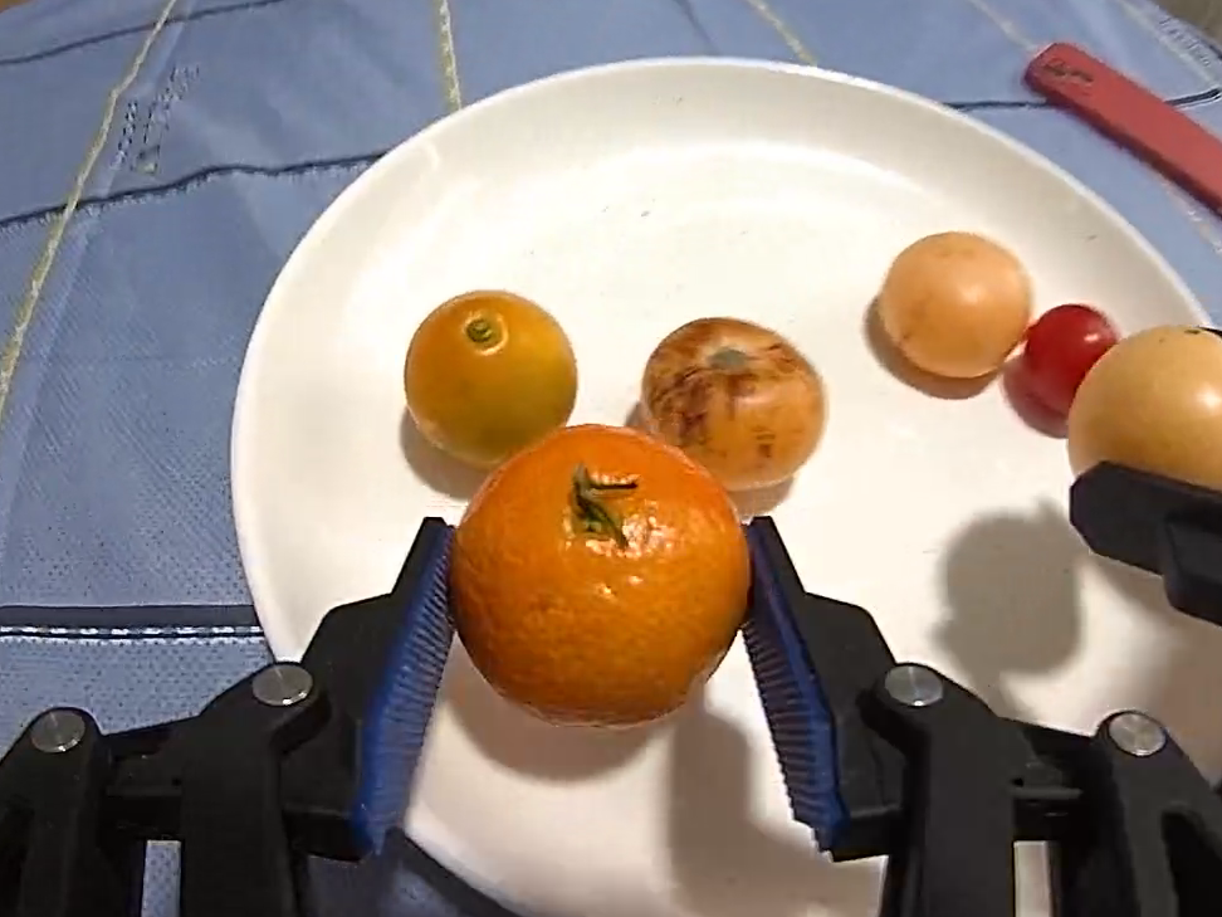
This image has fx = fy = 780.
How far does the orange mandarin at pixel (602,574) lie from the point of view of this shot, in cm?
10.3 cm
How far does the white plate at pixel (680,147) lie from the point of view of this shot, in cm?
24.3 cm
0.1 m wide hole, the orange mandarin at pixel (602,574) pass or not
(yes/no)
yes
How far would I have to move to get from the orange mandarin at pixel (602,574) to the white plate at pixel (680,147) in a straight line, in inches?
6.8 in
